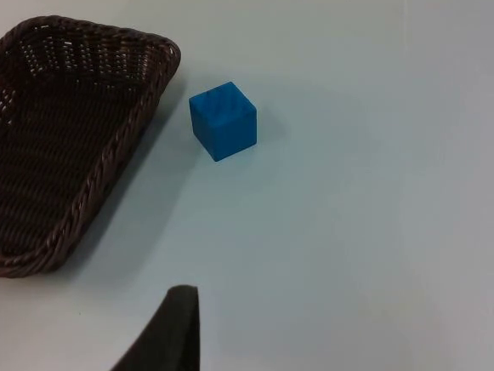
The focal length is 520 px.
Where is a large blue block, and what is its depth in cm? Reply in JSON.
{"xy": [223, 113], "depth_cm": 48.3}
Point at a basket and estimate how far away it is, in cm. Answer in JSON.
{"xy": [53, 111], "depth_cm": 55.2}
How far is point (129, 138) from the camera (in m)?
0.450
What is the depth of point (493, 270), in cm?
42.0
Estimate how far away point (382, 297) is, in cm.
40.8
